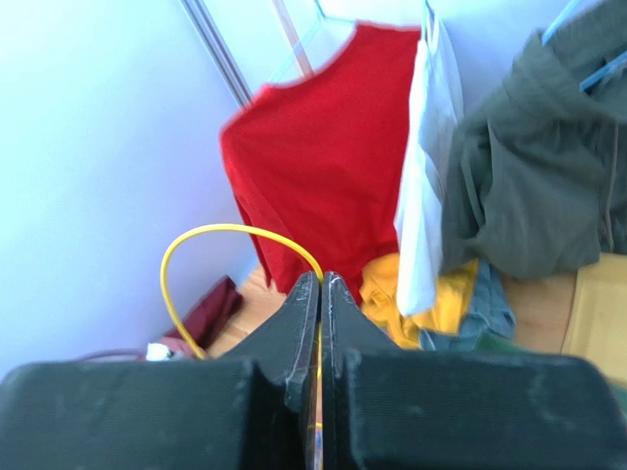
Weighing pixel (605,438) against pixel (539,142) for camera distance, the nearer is pixel (605,438).
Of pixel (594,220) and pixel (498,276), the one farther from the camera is pixel (498,276).
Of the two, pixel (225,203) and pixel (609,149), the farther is pixel (225,203).
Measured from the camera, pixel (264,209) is 62.3 cm away.
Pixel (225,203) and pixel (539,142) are 74.6 cm apart.
